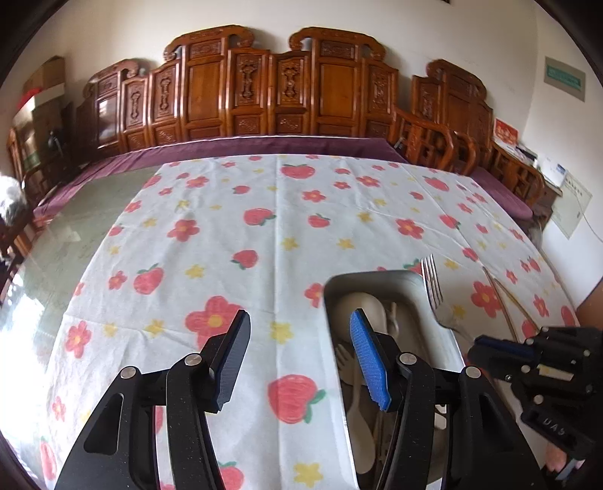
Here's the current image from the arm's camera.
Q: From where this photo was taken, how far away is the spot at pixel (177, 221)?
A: About 360 mm
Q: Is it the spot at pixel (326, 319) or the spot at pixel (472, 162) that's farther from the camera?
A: The spot at pixel (472, 162)
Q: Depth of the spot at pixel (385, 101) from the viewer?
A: About 1008 mm
